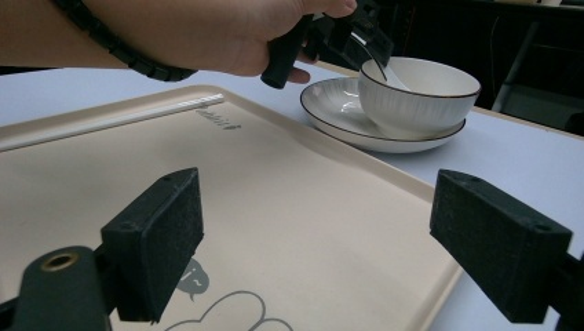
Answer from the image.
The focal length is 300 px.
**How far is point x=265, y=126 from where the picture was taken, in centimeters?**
Around 34.9 cm.

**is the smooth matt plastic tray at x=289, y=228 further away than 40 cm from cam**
Nope.

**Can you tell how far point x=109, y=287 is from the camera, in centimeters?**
Around 6.2 cm.

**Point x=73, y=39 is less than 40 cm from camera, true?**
Yep.

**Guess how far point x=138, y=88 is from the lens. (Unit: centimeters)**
Around 43.9 cm.

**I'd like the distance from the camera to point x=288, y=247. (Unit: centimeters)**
Around 19.8 cm.

